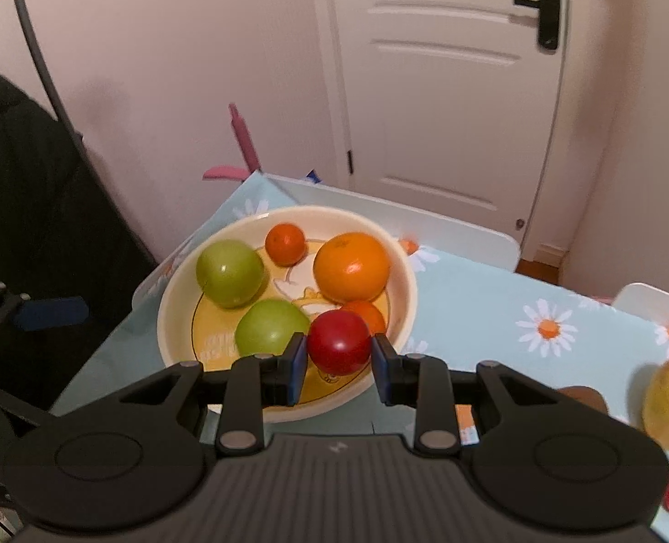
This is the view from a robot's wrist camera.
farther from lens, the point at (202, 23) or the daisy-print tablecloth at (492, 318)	the point at (202, 23)
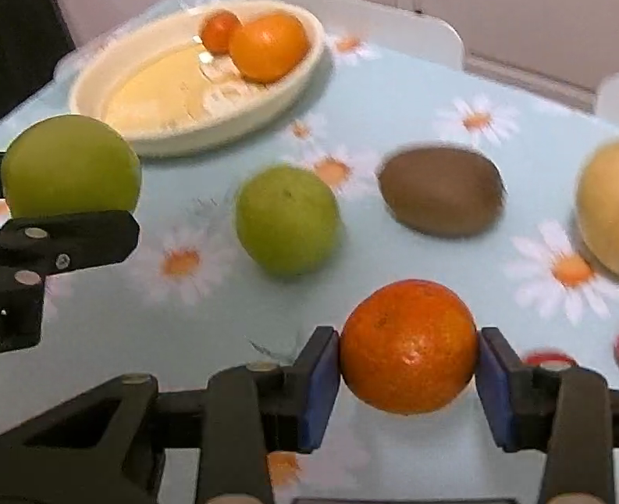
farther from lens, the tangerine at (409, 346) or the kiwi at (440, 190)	the kiwi
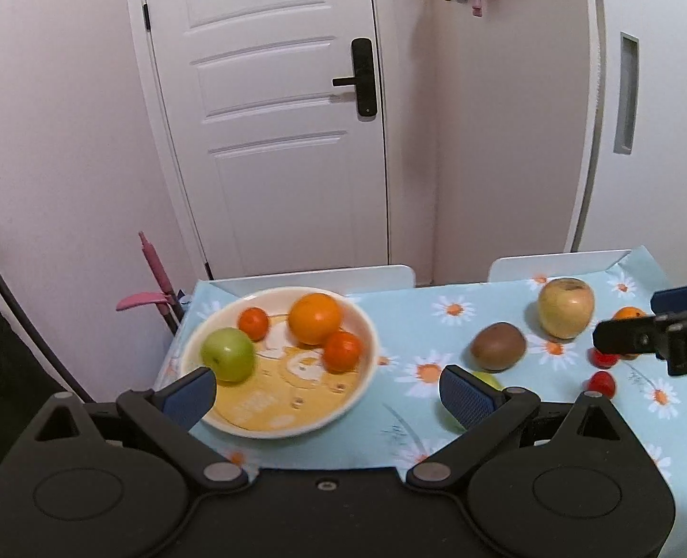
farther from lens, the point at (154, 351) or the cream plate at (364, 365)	the point at (154, 351)
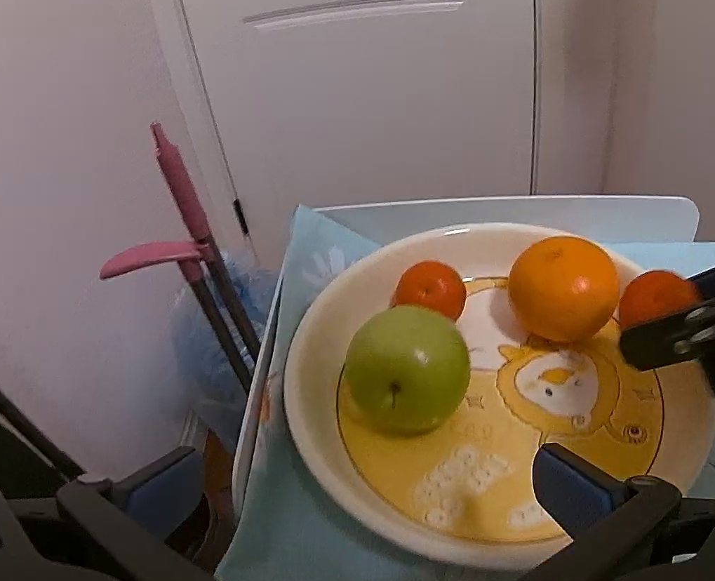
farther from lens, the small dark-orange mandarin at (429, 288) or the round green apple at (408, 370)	the small dark-orange mandarin
